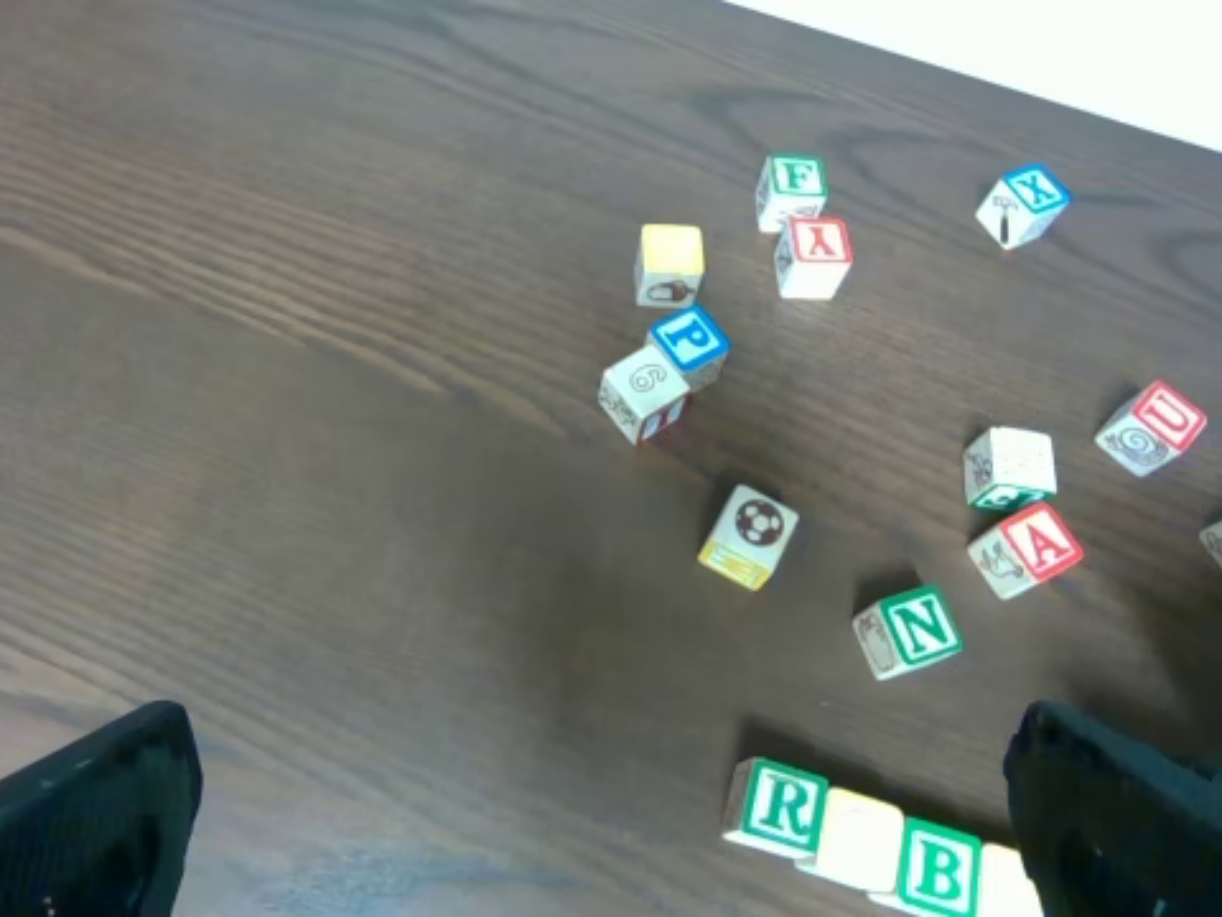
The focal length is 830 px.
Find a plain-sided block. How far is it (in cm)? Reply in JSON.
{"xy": [1006, 457], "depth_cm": 38.3}
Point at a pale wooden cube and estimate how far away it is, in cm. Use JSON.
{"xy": [757, 523], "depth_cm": 35.6}
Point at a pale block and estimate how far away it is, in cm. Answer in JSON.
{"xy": [673, 243], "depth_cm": 41.9}
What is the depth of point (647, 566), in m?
0.376
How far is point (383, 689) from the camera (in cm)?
34.2
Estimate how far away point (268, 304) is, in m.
0.418
